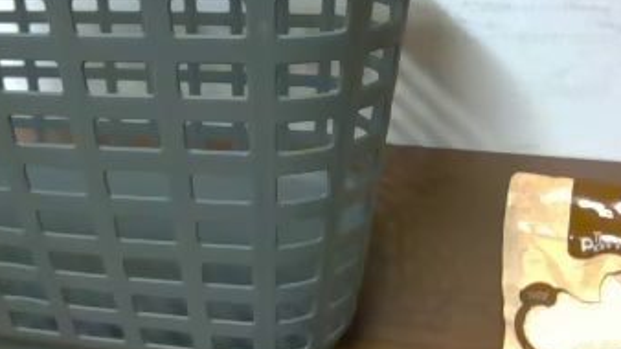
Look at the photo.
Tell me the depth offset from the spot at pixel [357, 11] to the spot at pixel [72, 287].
8.0 centimetres behind.
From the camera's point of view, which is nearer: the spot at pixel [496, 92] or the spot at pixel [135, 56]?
The spot at pixel [135, 56], I think.
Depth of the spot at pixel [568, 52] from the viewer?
That's 56.4 centimetres.
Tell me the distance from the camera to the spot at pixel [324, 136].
Estimated at 22.8 centimetres.
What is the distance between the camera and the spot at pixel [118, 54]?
Approximately 20.5 centimetres.
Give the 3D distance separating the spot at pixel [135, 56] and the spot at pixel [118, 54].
My estimate is 0.6 centimetres.
